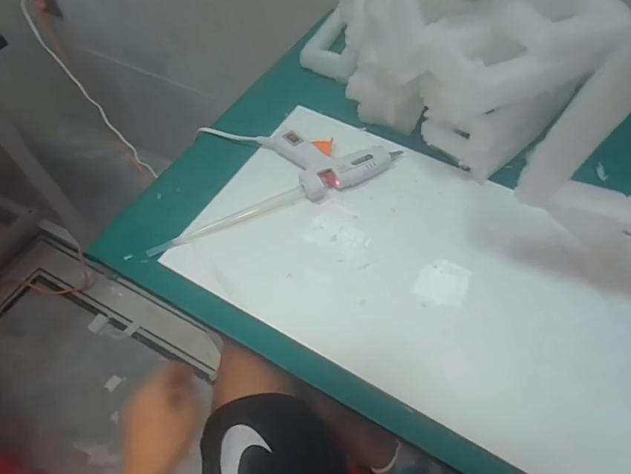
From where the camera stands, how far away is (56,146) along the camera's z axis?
1580 mm

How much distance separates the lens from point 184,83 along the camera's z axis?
1.160 m

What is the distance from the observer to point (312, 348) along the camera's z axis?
405mm

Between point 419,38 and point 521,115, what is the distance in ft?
0.461

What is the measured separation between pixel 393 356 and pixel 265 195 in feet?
0.782

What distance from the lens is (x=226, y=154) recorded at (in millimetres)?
568

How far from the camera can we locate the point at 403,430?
37.3cm

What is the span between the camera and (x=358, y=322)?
0.426 meters

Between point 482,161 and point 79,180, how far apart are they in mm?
1645

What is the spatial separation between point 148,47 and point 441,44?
1.000m

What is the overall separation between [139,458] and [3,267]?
3.947 ft

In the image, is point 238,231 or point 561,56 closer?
point 561,56

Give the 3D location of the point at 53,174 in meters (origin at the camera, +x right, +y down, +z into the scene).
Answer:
(-1.009, -0.242, 1.594)

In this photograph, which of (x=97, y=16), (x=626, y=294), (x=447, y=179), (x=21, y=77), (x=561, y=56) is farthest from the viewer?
(x=21, y=77)

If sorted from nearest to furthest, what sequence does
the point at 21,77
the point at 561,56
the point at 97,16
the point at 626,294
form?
the point at 561,56
the point at 626,294
the point at 97,16
the point at 21,77

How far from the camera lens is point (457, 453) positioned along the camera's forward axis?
36.1 centimetres

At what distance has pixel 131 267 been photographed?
461 millimetres

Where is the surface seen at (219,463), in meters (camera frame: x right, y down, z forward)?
(-0.117, 0.276, 0.503)

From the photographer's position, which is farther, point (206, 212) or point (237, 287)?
point (206, 212)

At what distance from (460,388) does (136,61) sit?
120.3 cm

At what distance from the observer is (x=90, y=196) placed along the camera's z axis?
169.6 centimetres

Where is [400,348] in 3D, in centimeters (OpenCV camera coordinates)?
(8.6, 11.3, 41.7)

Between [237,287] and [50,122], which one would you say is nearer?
[237,287]
